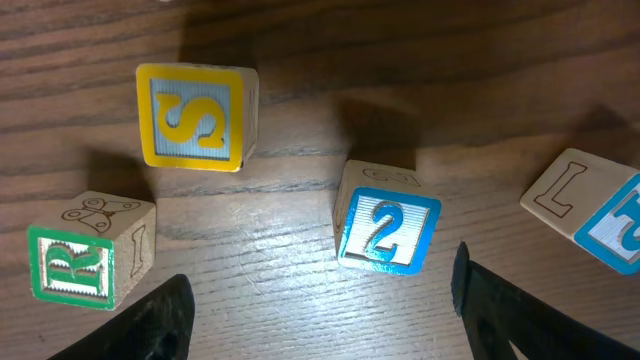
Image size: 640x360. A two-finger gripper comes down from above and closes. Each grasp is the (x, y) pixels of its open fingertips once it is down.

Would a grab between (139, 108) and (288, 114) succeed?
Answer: Yes

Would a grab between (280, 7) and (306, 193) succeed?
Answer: No

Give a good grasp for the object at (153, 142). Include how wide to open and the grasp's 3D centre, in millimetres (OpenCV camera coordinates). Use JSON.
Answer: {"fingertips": [[217, 33], [217, 177]], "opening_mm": 51, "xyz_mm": [-35, -24, 115]}

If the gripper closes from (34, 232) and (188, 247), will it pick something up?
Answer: Yes

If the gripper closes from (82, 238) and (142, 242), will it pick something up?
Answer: No

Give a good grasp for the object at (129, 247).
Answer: [[78, 138], [165, 309]]

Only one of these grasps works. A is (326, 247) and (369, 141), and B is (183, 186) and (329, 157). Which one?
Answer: A

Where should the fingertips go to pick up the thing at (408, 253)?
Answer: [[306, 275], [451, 115]]

